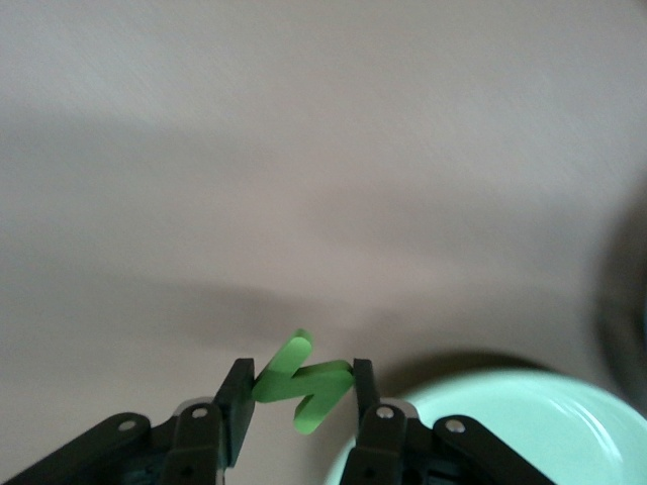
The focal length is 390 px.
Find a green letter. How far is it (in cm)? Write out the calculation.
Location: (302, 382)
Edge pixels: (271, 359), (334, 406)
Span in the image = √((334 - 271)² + (406 - 359)²) = 79 px
Real span ≈ 3.1 cm
Distance from the camera = focal length × real span / span in the image = 390 × 3.1 / 79 = 15.3 cm
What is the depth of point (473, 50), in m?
0.18
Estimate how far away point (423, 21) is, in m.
0.18
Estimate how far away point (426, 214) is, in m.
0.20
